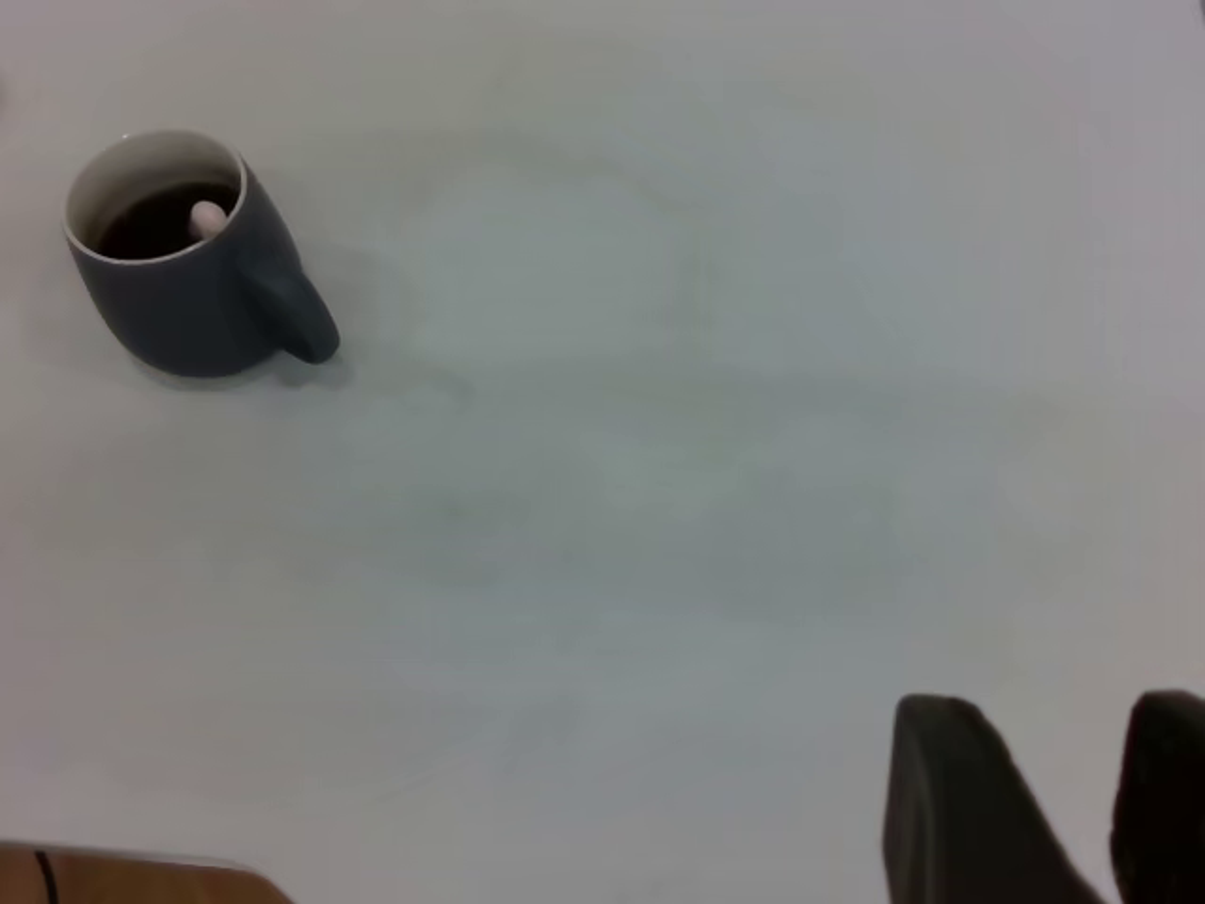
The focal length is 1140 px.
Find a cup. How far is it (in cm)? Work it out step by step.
Pixel: (208, 309)
Edge pixels: (100, 311), (280, 221)
Span in pixels = sqrt((280 - 100)^2 + (311 - 221)^2) = 201 px
True span: about 9.0 cm
Distance = focal length * true span / span in pixels = 1140 * 9.0 / 201 = 51.0 cm
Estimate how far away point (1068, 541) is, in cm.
52.4
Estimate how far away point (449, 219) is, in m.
0.618
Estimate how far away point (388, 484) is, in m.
0.537
